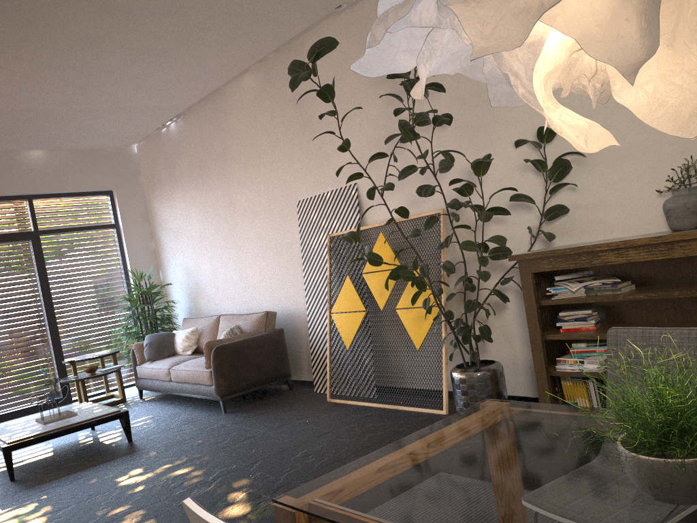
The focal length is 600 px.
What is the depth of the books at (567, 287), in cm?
398.2
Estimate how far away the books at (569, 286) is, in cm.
398.9
